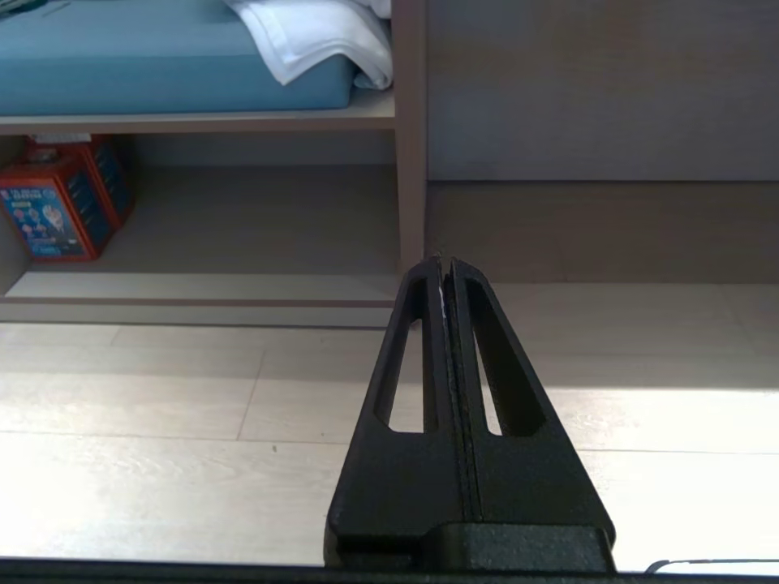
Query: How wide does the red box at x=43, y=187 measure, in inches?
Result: Looks like 6.3 in.
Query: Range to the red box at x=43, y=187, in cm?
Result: Roughly 96.7 cm from the viewpoint.
